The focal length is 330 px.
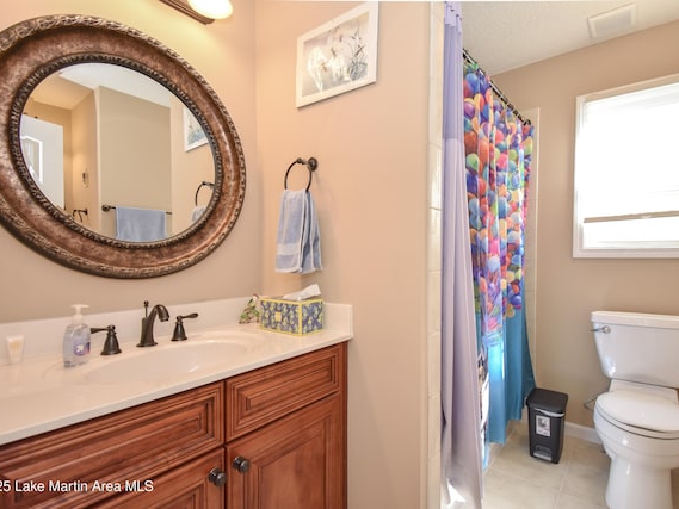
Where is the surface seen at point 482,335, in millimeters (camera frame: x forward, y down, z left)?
(1610, 404, -716)

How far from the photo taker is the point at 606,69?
6.61 feet

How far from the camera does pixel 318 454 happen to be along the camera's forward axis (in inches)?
45.3

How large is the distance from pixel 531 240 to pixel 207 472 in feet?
7.60

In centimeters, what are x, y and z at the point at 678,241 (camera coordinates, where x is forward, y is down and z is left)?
(182, -8, -195)

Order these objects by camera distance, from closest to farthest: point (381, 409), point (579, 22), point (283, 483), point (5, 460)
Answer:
point (5, 460), point (283, 483), point (381, 409), point (579, 22)

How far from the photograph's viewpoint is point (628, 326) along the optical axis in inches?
69.6

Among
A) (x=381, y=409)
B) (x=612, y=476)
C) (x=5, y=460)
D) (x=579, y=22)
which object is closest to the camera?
(x=5, y=460)

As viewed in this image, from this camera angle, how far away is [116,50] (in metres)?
1.18

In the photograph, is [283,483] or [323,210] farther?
[323,210]

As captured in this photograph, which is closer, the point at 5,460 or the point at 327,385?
the point at 5,460

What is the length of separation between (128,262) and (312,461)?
0.95 metres

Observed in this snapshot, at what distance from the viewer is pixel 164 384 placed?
2.53 feet

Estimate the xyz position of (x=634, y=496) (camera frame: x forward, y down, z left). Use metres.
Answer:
(1.41, 1.07, -1.31)

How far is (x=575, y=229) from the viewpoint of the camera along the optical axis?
6.88ft

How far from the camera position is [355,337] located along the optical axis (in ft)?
4.16

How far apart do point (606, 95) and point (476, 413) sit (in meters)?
2.09

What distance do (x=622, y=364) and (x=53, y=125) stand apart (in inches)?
110

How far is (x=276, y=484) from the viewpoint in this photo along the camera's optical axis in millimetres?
999

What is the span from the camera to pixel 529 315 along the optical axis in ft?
7.52

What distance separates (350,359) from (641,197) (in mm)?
2037

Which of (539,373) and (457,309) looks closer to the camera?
(457,309)

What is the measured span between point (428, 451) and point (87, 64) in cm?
176
